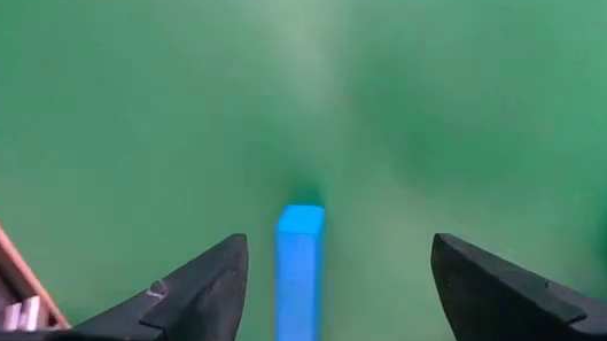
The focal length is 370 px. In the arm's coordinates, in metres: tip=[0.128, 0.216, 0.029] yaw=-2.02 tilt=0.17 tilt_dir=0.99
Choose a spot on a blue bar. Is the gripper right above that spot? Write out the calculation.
Blue bar: at (297, 289)
Spot straight below the gripper: (359, 205)
Error right in the image ≈ -0.020 m
Error up in the image ≈ -0.024 m
Image right, in the arm's axes = (cos(yaw), sin(yaw)) = (cos(-2.02), sin(-2.02)) = (-0.434, -0.901)
Image up, in the arm's axes = (-sin(yaw), cos(yaw)) = (0.901, -0.434)
Move = error right × image right + error up × image up = -0.020 × (-0.434, -0.901) + (-0.024) × (0.901, -0.434) = (-0.013, 0.028) m
Goal = tip + move = (0.128, 0.216) + (-0.013, 0.028) = (0.115, 0.244) m
Length of the move = √((-0.013)² + 0.028²) = 0.031 m
Lined up (within 0.02 m)? 0.031 ≥ 0.02, so no
